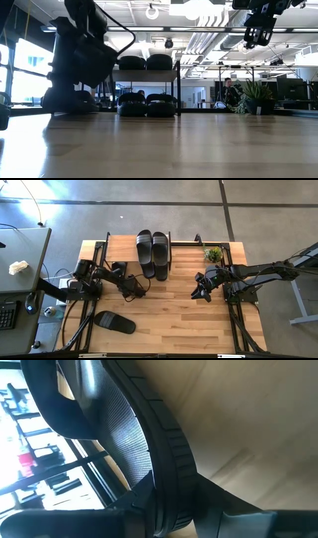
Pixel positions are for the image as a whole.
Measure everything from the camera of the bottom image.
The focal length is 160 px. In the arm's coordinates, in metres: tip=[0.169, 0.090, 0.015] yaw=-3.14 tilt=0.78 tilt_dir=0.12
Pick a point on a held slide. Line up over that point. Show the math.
Held slide: at (124, 445)
Spot straight below the gripper: (200, 462)
Gap right in the image ≈ -0.074 m
Gap up in the image ≈ 0.000 m
Image right, in the arm's axes = (cos(yaw), sin(yaw)) = (cos(-3.14), sin(-3.14)) = (-1.000, -0.002)
Image up, in the arm's axes = (-sin(yaw), cos(yaw)) = (0.002, -1.000)
Move = gap right × image right + gap up × image up = -0.074 × (-1.000, -0.002) + 0.000 × (0.002, -1.000) = (0.074, 0.000) m
Goal = tip + move = (0.169, 0.090) + (0.074, 0.000) = (0.243, 0.090) m
Length of the move = √(0.074² + 0.000²) = 0.074 m
Already lined up (within 0.02 m)? 0.074 ≥ 0.02, so no
